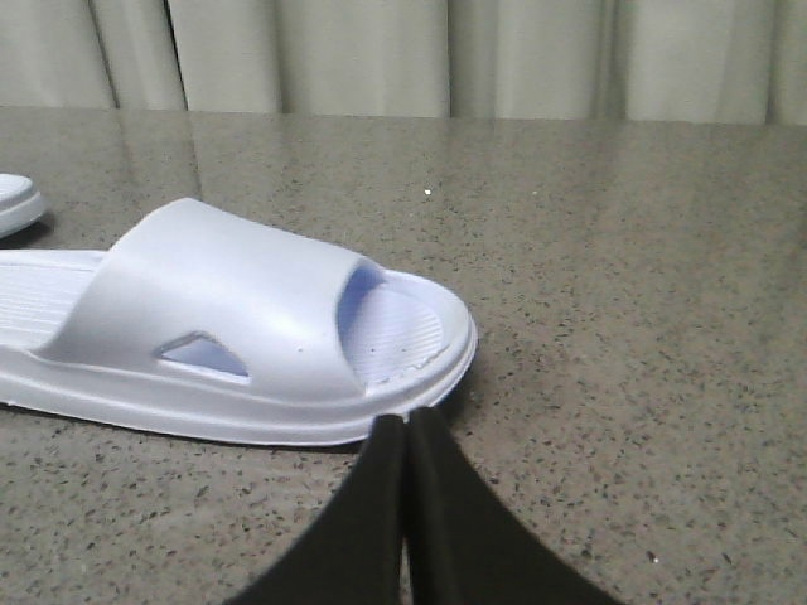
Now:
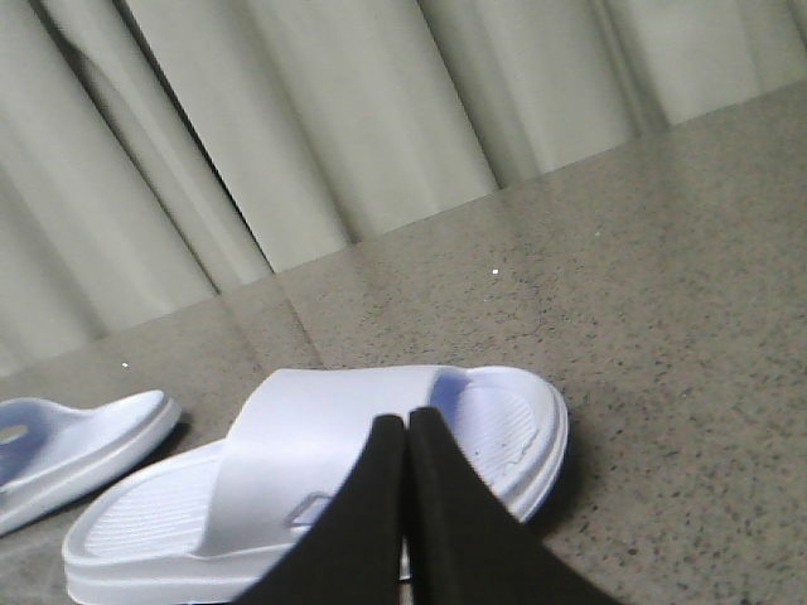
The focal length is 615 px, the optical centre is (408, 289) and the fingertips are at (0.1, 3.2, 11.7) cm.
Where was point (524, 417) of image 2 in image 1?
[433, 331]
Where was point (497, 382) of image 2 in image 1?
[412, 291]
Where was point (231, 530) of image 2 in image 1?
[87, 342]
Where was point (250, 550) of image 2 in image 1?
[102, 368]
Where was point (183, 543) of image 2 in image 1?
[22, 339]
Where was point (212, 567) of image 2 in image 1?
[52, 373]
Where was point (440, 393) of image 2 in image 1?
[355, 282]
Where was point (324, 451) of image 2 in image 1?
[225, 295]
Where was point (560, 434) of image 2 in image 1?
[466, 355]
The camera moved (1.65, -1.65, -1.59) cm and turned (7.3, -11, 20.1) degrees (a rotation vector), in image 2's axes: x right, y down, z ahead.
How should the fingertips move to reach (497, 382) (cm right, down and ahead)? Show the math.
Match in image 1: (412, 291)
Lens distortion: small
Corrected for the turn = (412, 291) rotated by (-7.3, 11, -20.1) degrees = (544, 347)
Shift in x = 544 - 497 = 47 px
Pixels from centre = 544 - 408 = 136 px
Depth = (focal length × move right - pixels from centre × move ahead) / shift = (615 × 1.65 - 136 × (-1.59)) / 47 = (1014.75 - (-216.24)) / 47 = 1230.99 / 47 = 26.2 cm
Right of the camera = (x - centre x) × depth / focal length = (497 - 408) × 26.2 / 615 = 3.8 cm
Down from the camera = (y - centre y) × depth / focal length = (382 - 289) × 26.2 / 615 = 4.0 cm
Offset = (right, down, depth) - fingertips = (3.8, 4.0, 26.2) - (0.1, 3.2, 11.7) = (3.7, 0.8, 14.5) cm
Would closing now pinch that exact spot? no
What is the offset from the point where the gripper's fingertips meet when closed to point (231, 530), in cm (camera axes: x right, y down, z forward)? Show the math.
Match in image 1: (87, 342)
Lens distortion: small
Corrected for the turn = (87, 342) rotated by (-7.3, 11, -20.1) degrees = (265, 498)
Shift in x = 265 - 231 = 34 px
Pixels from centre = 265 - 408 = -143 px
Depth = (focal length × move right - pixels from centre × move ahead) / shift = (615 × 1.65 - (-143) × (-1.59)) / 34 = (1014.75 - 227.37) / 34 = 787.38 / 34 = 23.2 cm
Right of the camera ≈ -6.6 cm
Down from the camera ≈ 9.0 cm
Offset = (right, down, depth) - fingertips = (-6.6, 9.0, 23.2) - (0.1, 3.2, 11.7) = (-6.7, 5.8, 11.5) cm
Would closing now pinch that exact spot? no
